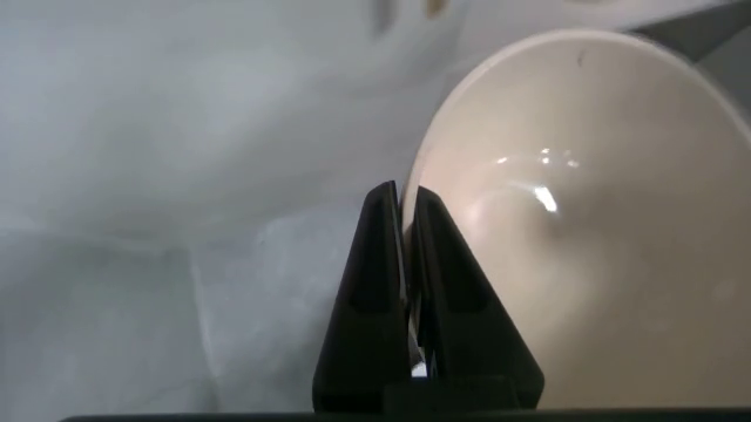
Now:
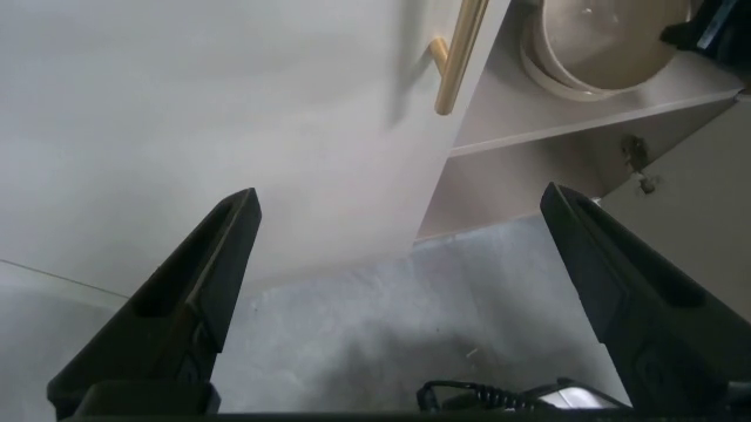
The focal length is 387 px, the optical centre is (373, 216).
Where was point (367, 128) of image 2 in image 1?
[346, 37]
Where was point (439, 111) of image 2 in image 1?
[425, 11]
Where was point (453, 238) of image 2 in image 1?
hidden
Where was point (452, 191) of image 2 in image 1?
hidden
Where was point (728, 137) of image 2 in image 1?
out of view
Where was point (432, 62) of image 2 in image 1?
out of view
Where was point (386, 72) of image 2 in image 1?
out of view
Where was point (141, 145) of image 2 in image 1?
[82, 67]
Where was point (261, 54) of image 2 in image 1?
out of view
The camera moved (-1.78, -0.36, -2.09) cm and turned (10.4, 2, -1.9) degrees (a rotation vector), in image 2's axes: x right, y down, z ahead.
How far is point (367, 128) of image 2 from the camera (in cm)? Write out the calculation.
In image 1: (346, 37)
Lens distortion: small
Without the rotation = (346, 37) rotated by (-10.4, -2, 1.9) degrees = (339, 115)
Disparity in x = 339 - 367 = -28 px
Pixels from centre = 339 - 373 = -34 px
Depth = (focal length * move right - pixels from centre * move ahead) / disparity = (387 * (-1.78) - (-34) * (-2.09)) / (-28) = (-688.86 - 71.06) / (-28) = -759.92 / (-28) = 27.1 cm
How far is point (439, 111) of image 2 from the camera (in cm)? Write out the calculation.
In image 1: (425, 11)
Lens distortion: small
Without the rotation = (425, 11) rotated by (-10.4, -2, 1.9) degrees = (413, 96)
Disparity in x = 413 - 439 = -26 px
Pixels from centre = 413 - 373 = 40 px
Depth = (focal length * move right - pixels from centre * move ahead) / disparity = (387 * (-1.78) - 40 * (-2.09)) / (-26) = (-688.86 - (-83.6)) / (-26) = -605.26 / (-26) = 23.3 cm
